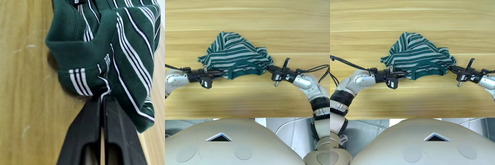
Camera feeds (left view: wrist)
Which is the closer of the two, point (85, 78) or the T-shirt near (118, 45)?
That's point (85, 78).
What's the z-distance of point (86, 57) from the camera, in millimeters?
I'd estimate 96 millimeters.
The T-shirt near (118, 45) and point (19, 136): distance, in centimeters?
Best guess: 12.4 centimeters.
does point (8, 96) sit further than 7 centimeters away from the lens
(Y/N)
Y
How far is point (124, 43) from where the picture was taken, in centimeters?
Close to 11.0 centimeters.
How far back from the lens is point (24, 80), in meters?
It's roughly 0.096 meters from the lens.
